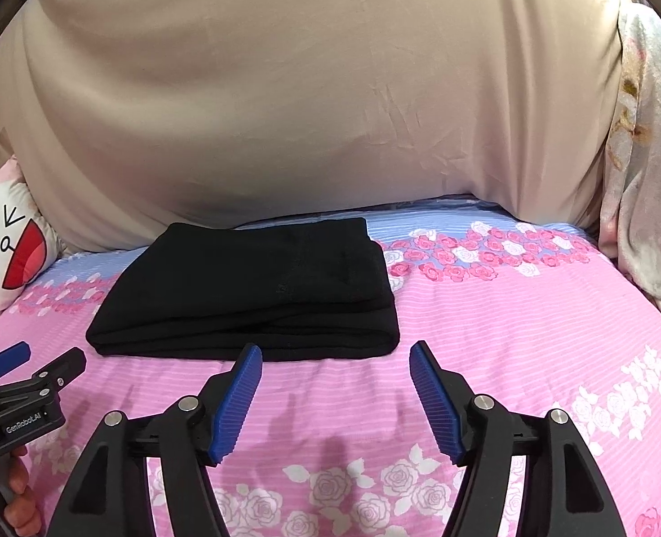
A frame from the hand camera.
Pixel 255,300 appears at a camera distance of 20.6 cm.
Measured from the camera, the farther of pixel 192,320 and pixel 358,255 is pixel 358,255.
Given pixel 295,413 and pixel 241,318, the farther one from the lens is pixel 241,318.
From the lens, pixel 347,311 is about 21.4 cm away.
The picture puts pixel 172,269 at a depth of 27.0 cm.
